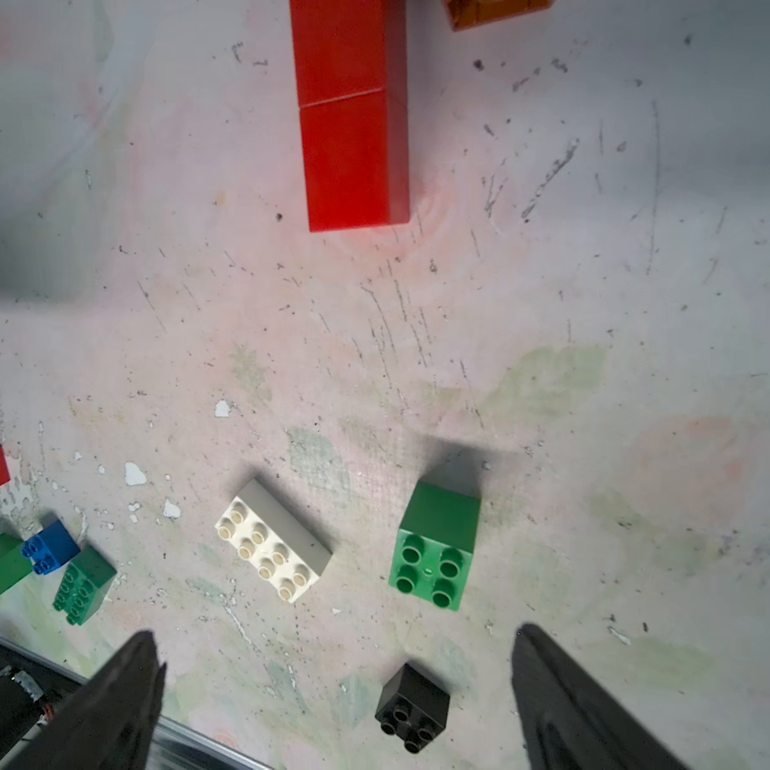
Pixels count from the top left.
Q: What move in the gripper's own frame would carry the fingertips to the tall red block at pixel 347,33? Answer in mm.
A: The hand-frame displacement from the fingertips to the tall red block at pixel 347,33 is 5 mm right, 124 mm up and 113 mm forward.
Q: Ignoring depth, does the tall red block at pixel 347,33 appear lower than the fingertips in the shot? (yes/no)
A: No.
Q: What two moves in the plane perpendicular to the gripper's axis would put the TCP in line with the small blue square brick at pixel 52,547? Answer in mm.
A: To line the gripper up with the small blue square brick at pixel 52,547 in its own frame, it should move 224 mm left and 169 mm down.
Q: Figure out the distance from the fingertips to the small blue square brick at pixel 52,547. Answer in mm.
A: The fingertips are 343 mm from the small blue square brick at pixel 52,547.
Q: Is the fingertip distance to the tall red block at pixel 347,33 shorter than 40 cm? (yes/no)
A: Yes
